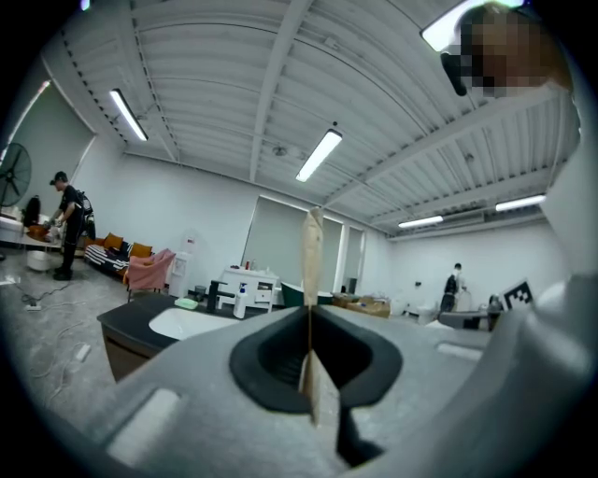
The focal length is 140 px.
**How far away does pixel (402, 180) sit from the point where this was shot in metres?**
2.19 m

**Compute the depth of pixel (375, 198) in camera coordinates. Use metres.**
3.03 m

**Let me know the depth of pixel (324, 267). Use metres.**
3.70 m

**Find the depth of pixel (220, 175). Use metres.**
2.82 m

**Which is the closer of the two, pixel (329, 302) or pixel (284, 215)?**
pixel (329, 302)

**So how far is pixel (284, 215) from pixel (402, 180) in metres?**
2.64 m

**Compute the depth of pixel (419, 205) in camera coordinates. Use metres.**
2.72 m

